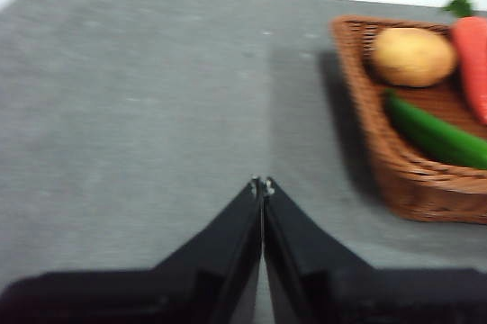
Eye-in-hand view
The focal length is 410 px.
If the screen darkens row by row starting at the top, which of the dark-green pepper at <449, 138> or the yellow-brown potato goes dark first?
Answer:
the yellow-brown potato
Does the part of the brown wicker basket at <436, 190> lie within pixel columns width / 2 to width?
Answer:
yes
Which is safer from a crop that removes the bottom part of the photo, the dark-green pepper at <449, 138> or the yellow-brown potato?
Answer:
the yellow-brown potato
